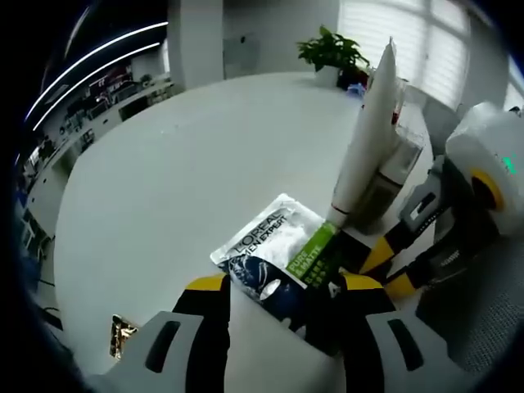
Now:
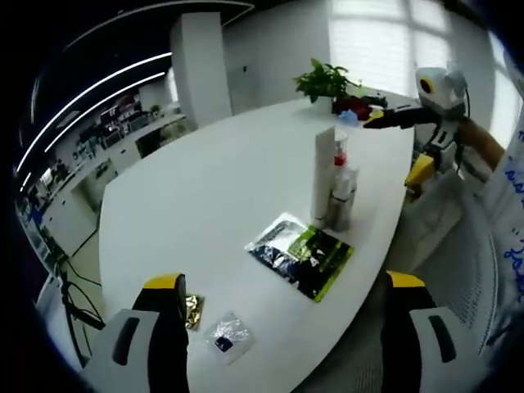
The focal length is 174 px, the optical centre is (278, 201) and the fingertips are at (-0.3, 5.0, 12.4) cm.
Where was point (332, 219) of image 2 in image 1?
[363, 214]
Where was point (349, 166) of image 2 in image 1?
[411, 129]
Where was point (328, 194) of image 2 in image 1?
[372, 171]
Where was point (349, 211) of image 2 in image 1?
[390, 203]
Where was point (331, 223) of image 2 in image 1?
[359, 218]
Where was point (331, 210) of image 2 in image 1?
[365, 199]
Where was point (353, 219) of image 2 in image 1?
[393, 215]
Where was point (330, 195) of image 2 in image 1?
[375, 172]
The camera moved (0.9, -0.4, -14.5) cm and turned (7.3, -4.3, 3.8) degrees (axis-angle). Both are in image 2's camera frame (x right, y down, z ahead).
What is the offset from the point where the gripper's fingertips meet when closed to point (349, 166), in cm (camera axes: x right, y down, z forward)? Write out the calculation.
Match in image 1: (411, 129)
Lens distortion: too large to triangulate
Depth by eye ≈ 26.4 cm
Right of the camera ≈ 11.5 cm
Down from the camera ≈ -5.8 cm
From the fingertips = (right, down, depth) − fingertips = (11.5, -5.8, 26.4) − (-0.3, 5.0, 12.4) = (11.8, -10.8, 14.0) cm
If I closed now, would that point be between the fingertips? no
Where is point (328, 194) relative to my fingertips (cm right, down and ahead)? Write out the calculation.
Match in image 1: (372, 171)
Lens distortion: too large to triangulate
Depth by eye ≈ 26.8 cm
Right of the camera ≈ 7.9 cm
Down from the camera ≈ -1.2 cm
From the fingertips = (right, down, depth) − fingertips = (7.9, -1.2, 26.8) − (-0.3, 5.0, 12.4) = (8.2, -6.2, 14.4) cm
If I closed now, would that point be between the fingertips? no
